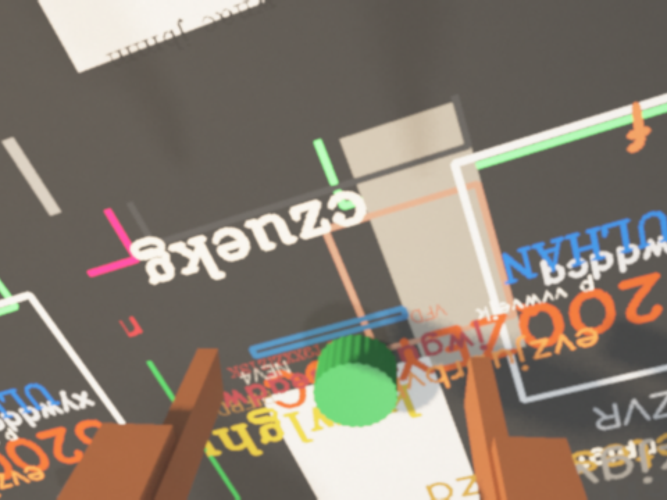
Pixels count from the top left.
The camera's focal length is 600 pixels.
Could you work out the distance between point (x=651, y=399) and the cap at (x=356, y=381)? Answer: Approximately 116 millimetres.
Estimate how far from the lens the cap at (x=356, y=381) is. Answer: It's about 208 millimetres away.
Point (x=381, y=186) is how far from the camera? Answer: About 190 millimetres.
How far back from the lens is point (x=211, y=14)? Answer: Approximately 169 millimetres.
